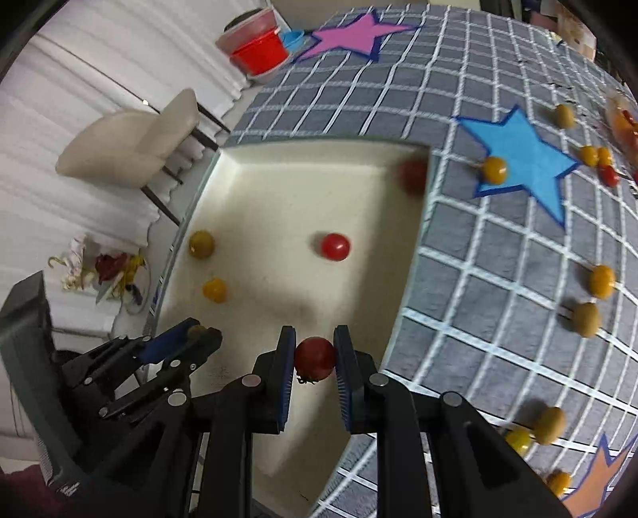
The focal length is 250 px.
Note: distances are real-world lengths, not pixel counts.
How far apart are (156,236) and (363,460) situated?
159.4 centimetres

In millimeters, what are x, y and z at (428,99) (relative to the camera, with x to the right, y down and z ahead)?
(113, -169, 176)

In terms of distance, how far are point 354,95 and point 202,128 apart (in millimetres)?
1329

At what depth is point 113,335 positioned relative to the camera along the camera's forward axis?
1367 millimetres

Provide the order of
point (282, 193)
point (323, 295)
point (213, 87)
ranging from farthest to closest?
1. point (213, 87)
2. point (282, 193)
3. point (323, 295)

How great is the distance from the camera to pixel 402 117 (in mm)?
184

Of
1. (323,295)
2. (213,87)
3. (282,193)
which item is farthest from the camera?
(213,87)

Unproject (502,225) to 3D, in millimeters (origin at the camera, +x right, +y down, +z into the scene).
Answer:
(134, -33, 134)

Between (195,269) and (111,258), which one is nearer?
(195,269)

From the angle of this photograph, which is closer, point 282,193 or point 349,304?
point 349,304

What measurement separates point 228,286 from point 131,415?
142 millimetres

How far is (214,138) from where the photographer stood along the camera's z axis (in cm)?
125.1

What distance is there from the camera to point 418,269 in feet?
0.507

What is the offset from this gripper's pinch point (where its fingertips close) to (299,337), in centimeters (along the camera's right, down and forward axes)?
(-1.1, 1.1, 4.5)

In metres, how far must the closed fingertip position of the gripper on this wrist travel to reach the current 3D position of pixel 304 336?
0.045

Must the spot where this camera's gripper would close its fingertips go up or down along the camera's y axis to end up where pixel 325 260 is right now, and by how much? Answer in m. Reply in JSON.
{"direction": "up", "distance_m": 0.045}

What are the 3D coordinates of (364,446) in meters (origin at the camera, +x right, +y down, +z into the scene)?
(0.036, 0.124, 0.139)

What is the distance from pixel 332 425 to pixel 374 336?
71 mm

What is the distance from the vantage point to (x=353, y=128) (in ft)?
0.667

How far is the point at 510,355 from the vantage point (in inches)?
4.49

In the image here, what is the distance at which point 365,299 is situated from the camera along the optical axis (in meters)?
0.162

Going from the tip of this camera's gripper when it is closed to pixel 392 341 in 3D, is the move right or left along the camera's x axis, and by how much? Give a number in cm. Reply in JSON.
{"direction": "right", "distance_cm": 4.0}

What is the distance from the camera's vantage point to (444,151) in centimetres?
16.2

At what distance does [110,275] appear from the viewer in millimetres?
1102

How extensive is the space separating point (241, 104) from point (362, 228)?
1628 millimetres

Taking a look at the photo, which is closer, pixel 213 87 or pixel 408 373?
pixel 408 373

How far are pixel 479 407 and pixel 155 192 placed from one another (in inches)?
66.20
